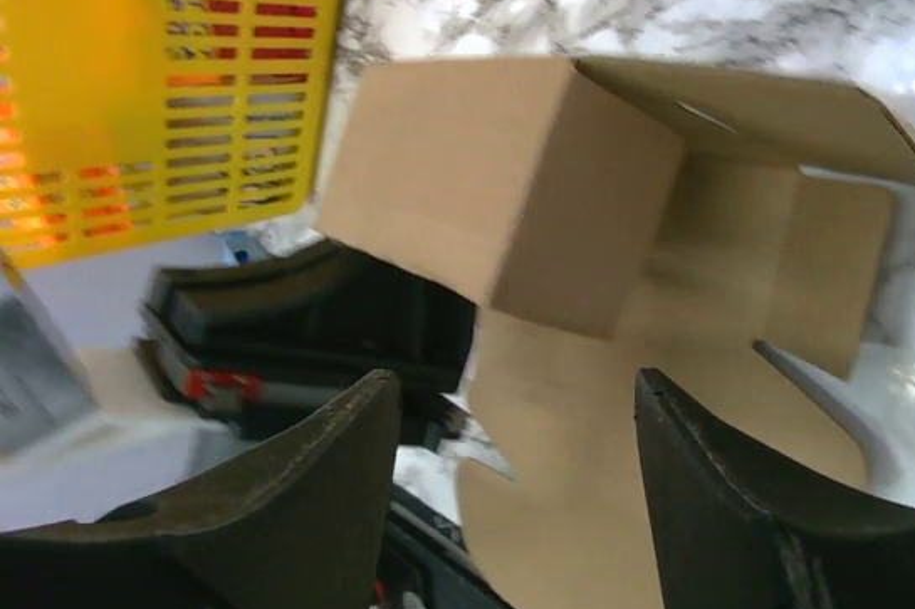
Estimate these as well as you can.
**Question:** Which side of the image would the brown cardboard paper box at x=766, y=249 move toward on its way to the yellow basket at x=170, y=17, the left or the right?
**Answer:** left

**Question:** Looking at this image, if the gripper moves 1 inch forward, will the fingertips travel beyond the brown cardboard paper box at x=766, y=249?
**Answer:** no

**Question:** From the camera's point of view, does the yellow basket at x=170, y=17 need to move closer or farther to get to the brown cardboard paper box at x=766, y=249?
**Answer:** closer

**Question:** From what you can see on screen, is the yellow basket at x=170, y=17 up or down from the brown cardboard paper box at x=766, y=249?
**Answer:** up

